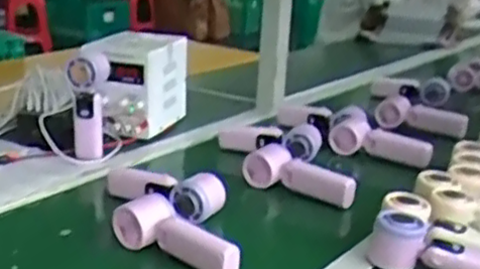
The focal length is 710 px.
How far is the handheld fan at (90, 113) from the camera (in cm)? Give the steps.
Edge pixels: (86, 53), (98, 159)
Physical size ≈ 17.0 cm
Size in pixels = sqrt((98 - 86)^2 + (159 - 53)^2) = 107 px
Depth = focal length * physical size / size in pixels = 710 * 17.0 / 107 = 112.8 cm
